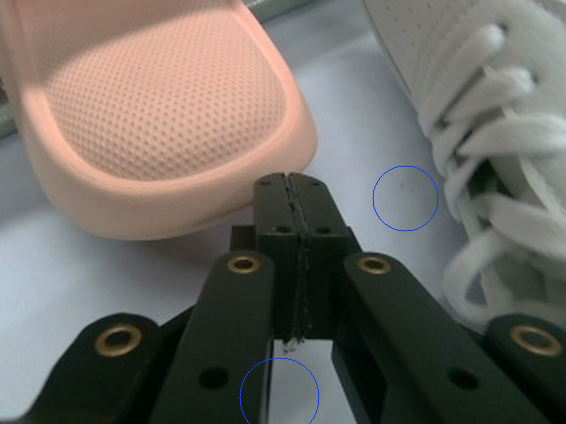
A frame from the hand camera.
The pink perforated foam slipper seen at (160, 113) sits five inches from the camera.
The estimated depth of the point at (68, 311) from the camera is five inches.
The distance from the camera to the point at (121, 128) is four inches.
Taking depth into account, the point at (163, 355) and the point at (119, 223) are two inches apart.
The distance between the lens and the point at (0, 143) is six inches.
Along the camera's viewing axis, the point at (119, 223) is four inches out.
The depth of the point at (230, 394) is two inches.
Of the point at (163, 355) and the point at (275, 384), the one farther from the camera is the point at (275, 384).
